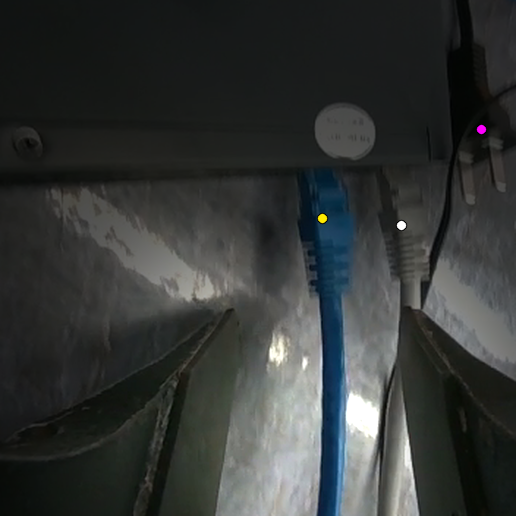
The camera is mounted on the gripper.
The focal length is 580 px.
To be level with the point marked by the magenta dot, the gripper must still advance 2.7 inches.
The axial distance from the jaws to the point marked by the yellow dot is 0.9 inches.
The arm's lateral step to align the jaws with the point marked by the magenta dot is 2.1 inches right.
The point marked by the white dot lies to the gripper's right.
